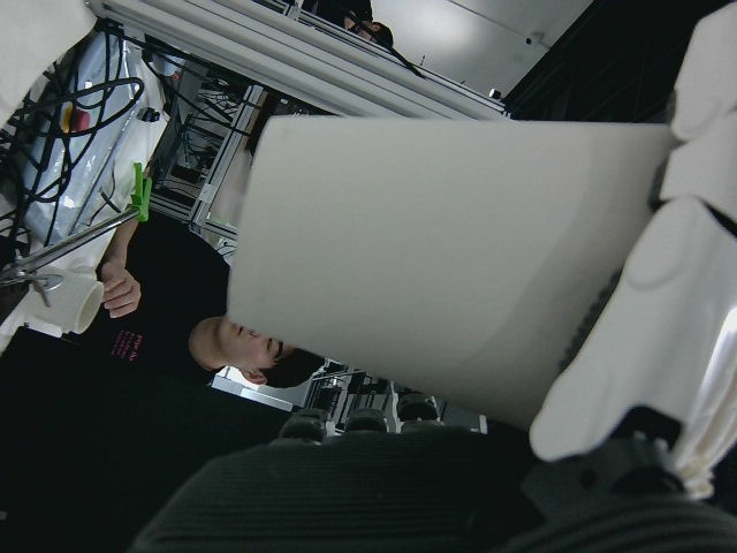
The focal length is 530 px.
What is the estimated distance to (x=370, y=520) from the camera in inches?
3.18

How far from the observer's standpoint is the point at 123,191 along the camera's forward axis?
1.003 meters

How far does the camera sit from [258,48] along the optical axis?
1.591ft

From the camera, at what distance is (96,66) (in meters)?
0.622

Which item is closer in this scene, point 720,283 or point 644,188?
point 720,283

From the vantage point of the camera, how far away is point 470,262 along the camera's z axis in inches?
4.18

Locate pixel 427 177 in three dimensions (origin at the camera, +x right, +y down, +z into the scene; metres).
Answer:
(0.012, -0.021, 0.112)

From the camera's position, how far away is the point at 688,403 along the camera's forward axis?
7.1cm

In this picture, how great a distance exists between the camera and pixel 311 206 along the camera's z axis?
12.1 centimetres

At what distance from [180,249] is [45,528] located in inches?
31.33

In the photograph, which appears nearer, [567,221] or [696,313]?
[696,313]

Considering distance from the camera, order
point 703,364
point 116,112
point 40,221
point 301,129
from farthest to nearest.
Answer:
point 116,112 > point 40,221 > point 301,129 > point 703,364

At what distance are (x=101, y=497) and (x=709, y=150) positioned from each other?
23.84 inches

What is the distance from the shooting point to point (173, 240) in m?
1.249

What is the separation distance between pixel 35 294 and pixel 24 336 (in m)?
0.186

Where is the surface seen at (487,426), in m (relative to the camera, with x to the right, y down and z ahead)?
(0.028, 0.035, 0.126)

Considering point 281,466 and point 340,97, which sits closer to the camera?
point 281,466

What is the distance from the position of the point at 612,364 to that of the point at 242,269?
0.295 feet

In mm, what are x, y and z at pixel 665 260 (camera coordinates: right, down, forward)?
(42, -3, 75)

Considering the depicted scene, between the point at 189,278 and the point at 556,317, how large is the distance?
120.0cm

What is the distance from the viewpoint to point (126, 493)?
0.540 meters

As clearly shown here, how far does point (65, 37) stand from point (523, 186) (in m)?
0.511

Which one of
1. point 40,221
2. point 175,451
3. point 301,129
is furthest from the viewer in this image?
point 40,221
